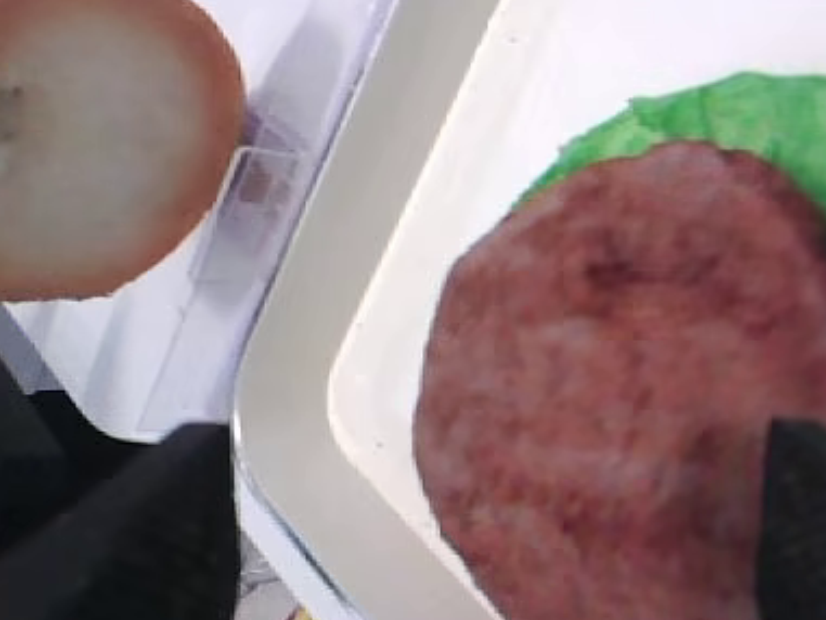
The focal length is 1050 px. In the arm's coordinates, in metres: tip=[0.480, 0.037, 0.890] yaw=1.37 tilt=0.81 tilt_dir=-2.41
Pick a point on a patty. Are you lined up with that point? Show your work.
Patty: at (644, 406)
Spot straight below the gripper: (707, 457)
Error right in the image ≈ -0.012 m
Error up in the image ≈ 0.007 m
Image right, in the arm's axes = (cos(yaw), sin(yaw)) = (cos(1.37), sin(1.37)) = (0.199, 0.980)
Image up, in the arm's axes = (-sin(yaw), cos(yaw)) = (-0.980, 0.199)
Move = error right × image right + error up × image up = -0.012 × (0.199, 0.980) + 0.007 × (-0.980, 0.199) = (-0.009, -0.010) m
New position = tip + move = (0.480, 0.037) + (-0.009, -0.010) = (0.471, 0.027) m
Distance to move = √((-0.009)² + (-0.010)²) = 0.013 m
Lined up (within 0.02 m)? 0.013 < 0.02, so yes
